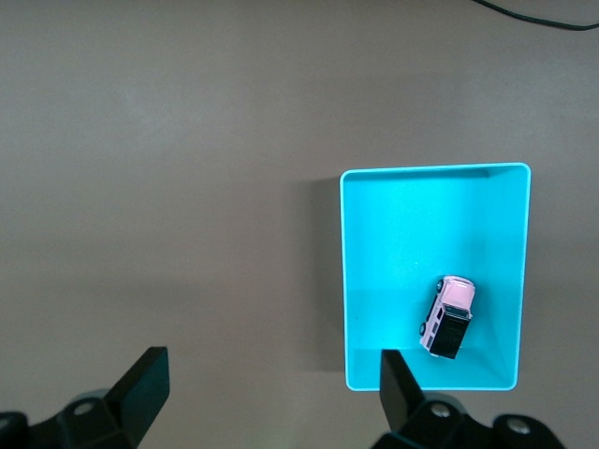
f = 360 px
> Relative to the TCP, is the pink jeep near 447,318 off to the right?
Yes.
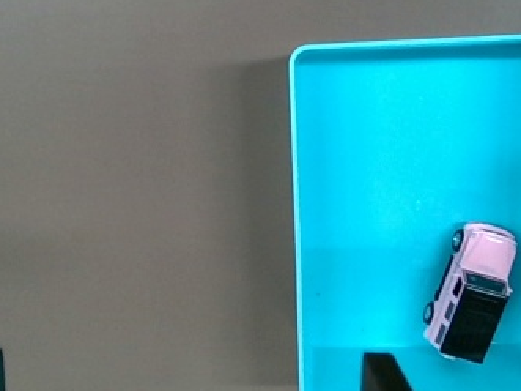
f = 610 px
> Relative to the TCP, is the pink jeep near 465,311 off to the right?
Yes.
